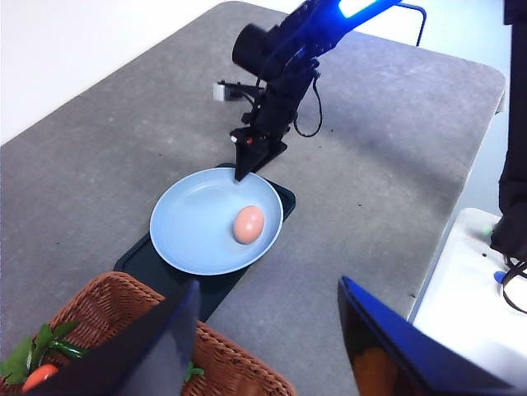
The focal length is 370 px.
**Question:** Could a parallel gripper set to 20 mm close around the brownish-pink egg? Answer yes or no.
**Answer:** no

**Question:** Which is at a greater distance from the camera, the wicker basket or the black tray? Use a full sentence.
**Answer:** Looking at the wicker basket and the black tray, the one further back is the black tray.

